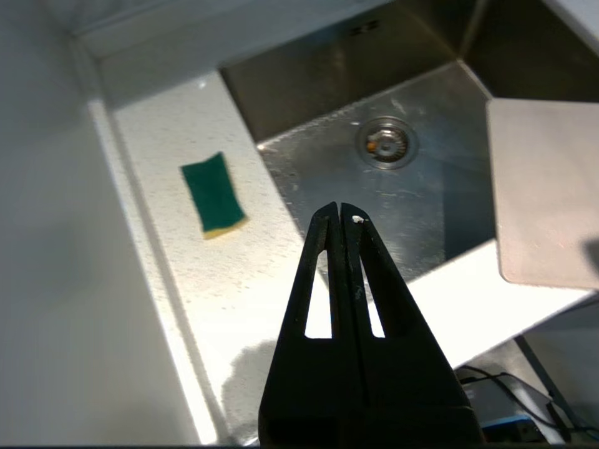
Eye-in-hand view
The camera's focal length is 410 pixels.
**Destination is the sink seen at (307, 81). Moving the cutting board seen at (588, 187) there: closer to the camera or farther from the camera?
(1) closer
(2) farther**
2

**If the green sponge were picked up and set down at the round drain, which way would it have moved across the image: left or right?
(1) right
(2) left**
1

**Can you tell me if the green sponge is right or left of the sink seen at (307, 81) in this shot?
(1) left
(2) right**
1

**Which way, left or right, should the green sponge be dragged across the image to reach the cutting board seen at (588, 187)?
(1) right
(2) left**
1

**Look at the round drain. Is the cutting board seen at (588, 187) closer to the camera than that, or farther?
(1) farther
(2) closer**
2

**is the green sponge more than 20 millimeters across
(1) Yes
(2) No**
1

